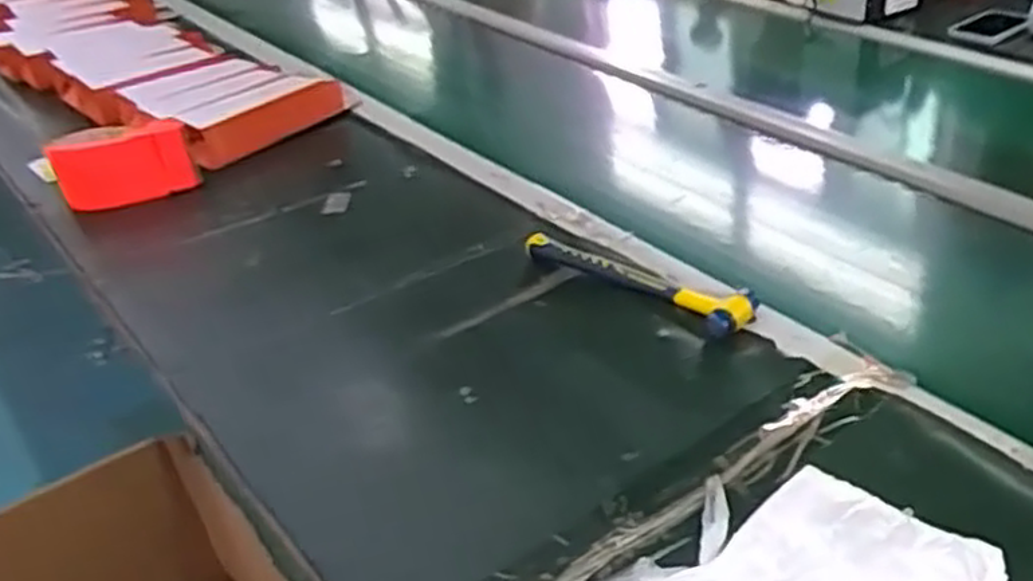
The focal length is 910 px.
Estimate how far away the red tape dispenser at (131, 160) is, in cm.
102.8
